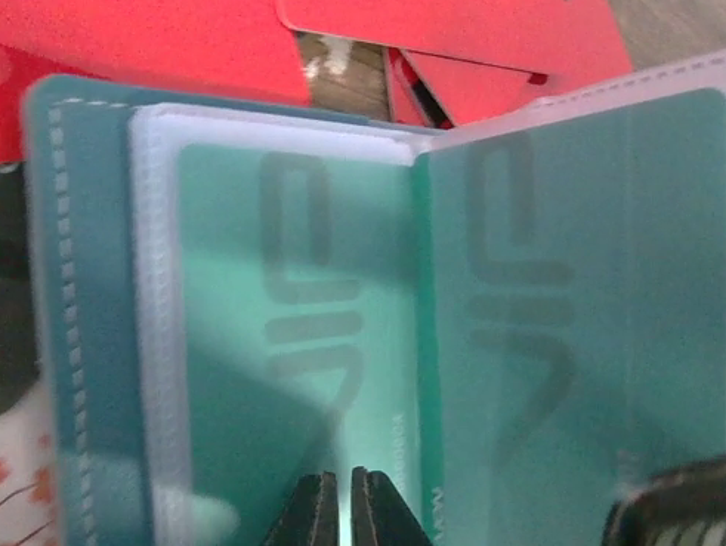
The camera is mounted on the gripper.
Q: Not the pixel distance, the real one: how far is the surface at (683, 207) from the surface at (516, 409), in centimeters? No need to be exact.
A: about 4 centimeters
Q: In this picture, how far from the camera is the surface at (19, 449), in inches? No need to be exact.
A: about 3 inches
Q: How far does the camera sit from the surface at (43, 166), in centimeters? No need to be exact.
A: about 7 centimeters
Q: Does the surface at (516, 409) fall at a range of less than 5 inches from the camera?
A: yep
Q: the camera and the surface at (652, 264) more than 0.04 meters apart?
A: yep
